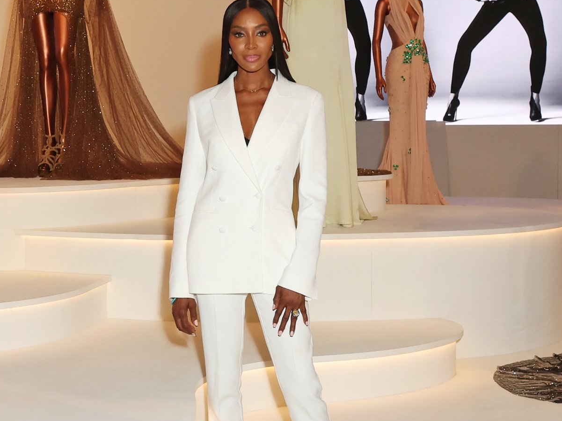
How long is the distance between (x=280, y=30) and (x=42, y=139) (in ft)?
10.1

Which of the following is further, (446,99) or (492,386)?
(446,99)

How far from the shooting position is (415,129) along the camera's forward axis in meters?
6.74

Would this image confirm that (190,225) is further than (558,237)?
No

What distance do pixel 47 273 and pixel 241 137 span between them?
2.14 meters

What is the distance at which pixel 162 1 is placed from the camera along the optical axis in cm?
694

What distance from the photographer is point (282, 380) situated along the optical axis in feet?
8.49

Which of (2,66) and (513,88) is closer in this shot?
(2,66)

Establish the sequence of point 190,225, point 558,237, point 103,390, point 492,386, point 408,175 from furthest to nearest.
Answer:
1. point 408,175
2. point 558,237
3. point 492,386
4. point 103,390
5. point 190,225

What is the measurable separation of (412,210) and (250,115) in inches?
124

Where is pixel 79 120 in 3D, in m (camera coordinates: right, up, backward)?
(-1.26, 0.56, -5.37)

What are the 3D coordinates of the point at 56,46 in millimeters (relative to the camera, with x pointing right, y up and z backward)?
(-1387, 1013, -5264)

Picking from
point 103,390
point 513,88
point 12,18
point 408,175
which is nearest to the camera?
point 103,390

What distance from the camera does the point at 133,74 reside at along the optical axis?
5535mm

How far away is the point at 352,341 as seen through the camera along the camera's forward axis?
3.71 m

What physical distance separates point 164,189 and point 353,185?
1.08m

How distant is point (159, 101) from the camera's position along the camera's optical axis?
6992 mm

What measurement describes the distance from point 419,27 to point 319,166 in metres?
4.57

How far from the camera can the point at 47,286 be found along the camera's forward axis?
3910mm

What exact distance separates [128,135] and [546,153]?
4.71 m

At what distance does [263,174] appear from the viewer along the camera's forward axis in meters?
2.49

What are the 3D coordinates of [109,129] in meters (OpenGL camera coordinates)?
(-1.09, 0.52, -5.48)

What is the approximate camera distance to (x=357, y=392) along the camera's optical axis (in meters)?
3.50
